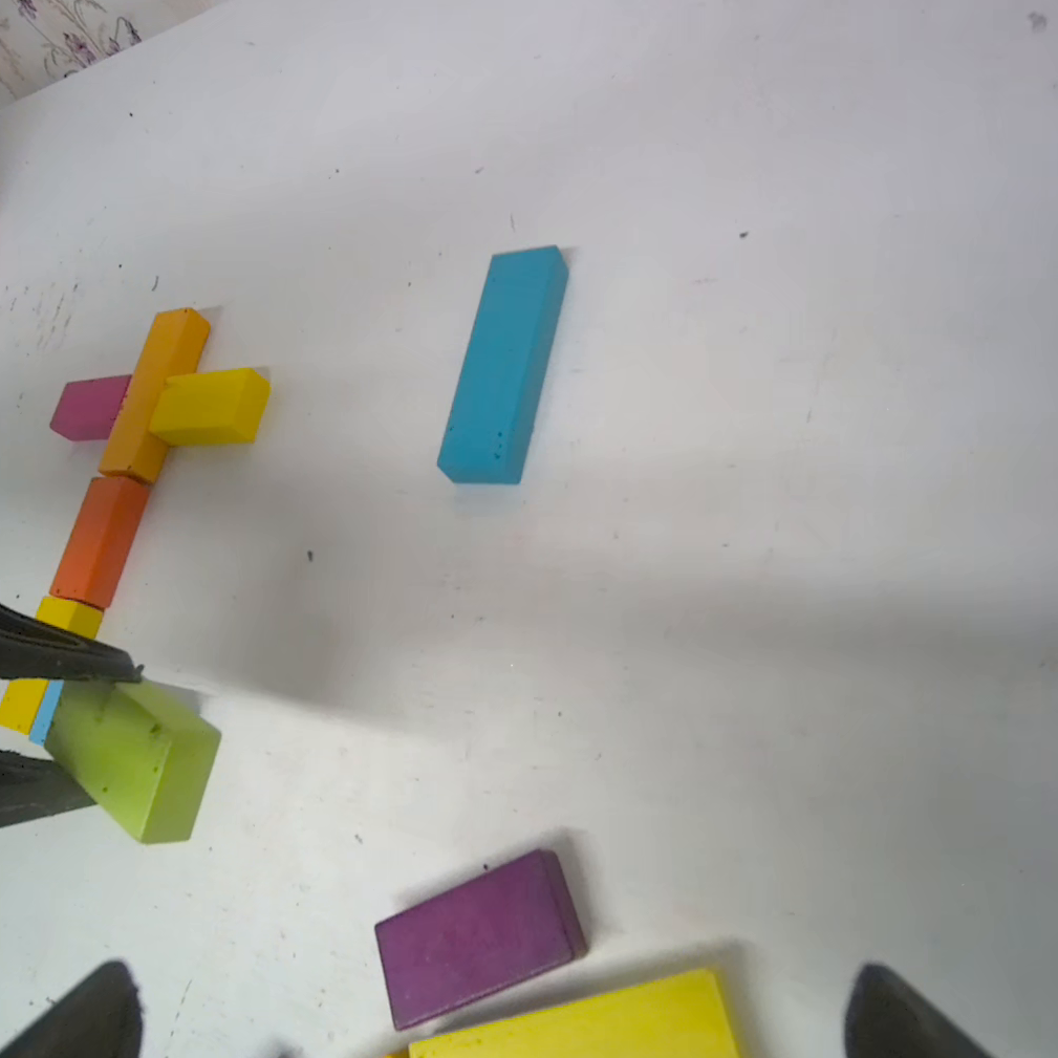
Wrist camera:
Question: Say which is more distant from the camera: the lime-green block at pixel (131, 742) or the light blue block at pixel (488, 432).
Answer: The light blue block

